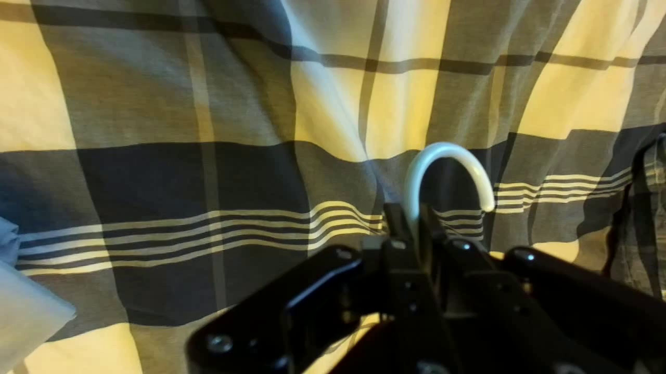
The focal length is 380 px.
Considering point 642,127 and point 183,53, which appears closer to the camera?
point 183,53

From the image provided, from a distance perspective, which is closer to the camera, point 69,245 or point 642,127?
point 69,245

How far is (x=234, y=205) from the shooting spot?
0.300 metres

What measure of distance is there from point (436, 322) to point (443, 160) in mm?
290

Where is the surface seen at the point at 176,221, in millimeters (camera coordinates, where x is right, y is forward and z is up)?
(-120, 287, -25)

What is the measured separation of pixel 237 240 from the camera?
12.52 inches

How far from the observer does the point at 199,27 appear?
0.229 meters

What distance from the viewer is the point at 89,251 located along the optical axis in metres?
0.274

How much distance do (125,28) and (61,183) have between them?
10.9cm

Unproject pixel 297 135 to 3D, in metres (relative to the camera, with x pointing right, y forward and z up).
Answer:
(-0.030, 0.300, 0.042)

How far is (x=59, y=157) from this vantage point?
0.238 meters

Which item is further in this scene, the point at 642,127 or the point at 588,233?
the point at 588,233

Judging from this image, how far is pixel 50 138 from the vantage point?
0.762 ft

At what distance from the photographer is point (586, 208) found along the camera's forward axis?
19.73 inches

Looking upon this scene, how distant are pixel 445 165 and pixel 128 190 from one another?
26.5 cm

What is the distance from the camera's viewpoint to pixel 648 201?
49.1cm

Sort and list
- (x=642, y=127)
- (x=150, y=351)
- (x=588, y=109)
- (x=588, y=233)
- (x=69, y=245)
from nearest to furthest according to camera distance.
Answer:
(x=69, y=245) < (x=150, y=351) < (x=588, y=109) < (x=642, y=127) < (x=588, y=233)

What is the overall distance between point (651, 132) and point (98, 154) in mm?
599

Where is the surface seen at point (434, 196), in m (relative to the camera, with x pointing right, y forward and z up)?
(0.097, 0.374, -0.008)

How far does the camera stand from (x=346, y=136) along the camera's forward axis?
0.286 metres

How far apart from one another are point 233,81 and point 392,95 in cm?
12.5

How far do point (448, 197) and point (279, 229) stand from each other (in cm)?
16.9

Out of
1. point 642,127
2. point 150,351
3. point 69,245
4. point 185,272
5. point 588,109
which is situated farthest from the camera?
point 642,127
